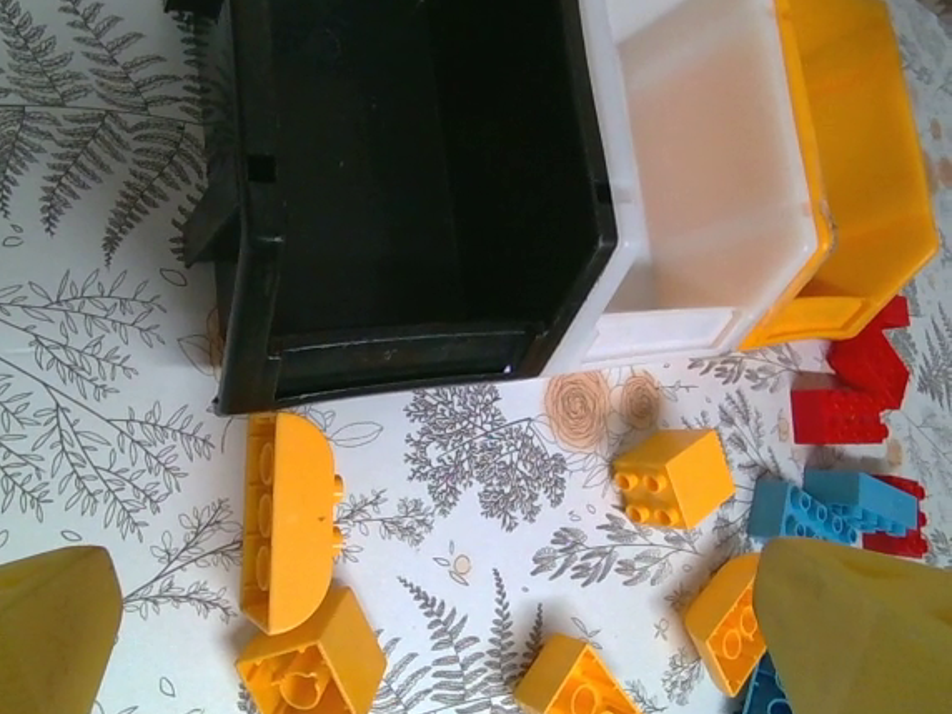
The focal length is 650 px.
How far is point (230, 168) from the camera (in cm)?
15.7
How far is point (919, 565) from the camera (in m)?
0.080
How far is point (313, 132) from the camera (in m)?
0.244
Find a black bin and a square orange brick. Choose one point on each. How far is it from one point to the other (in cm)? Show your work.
Black bin: at (388, 152), depth ≈ 26.0 cm
Square orange brick: at (312, 666), depth ≈ 19.7 cm
Gap in the image plane ≈ 17.5 cm
Depth gap = 26.0 - 19.7 = 6.3 cm
Straight-line distance = √(gap in the image plane² + depth gap²) = √(17.5² + 6.3²) = 18.6 cm
